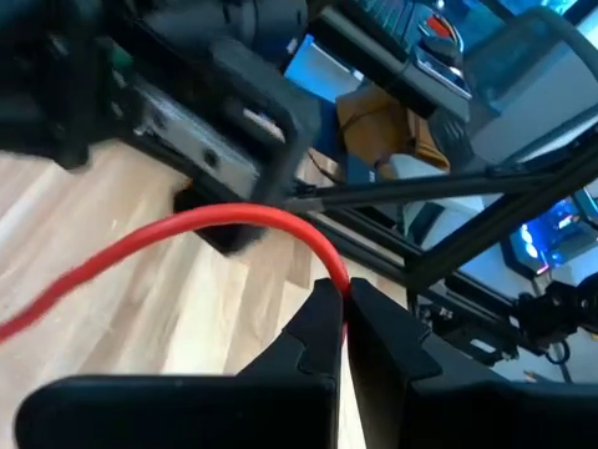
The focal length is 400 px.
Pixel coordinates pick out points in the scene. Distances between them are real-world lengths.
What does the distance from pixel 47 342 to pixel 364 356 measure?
0.989 ft

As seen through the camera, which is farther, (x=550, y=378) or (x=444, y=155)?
(x=550, y=378)

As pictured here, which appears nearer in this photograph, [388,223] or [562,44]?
[388,223]

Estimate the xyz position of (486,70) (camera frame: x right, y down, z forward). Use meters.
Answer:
(0.537, -0.440, 1.154)

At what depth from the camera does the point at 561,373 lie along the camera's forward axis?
2.140m

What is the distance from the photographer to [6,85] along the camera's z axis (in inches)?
4.29

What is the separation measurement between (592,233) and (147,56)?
2.766 meters

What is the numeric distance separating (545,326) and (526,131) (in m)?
0.580

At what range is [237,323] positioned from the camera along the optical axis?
39.1 cm

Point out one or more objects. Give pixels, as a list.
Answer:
- red cord (330, 270)

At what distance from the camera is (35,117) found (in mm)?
118

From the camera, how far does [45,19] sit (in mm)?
103

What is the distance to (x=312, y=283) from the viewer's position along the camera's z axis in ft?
1.554

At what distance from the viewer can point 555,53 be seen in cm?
103.6

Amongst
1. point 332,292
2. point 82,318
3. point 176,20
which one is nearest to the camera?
point 332,292

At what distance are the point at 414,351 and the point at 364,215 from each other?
0.519m

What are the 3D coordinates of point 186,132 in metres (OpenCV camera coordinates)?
(-0.034, -0.028, 0.122)

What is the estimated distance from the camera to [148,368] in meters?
0.323
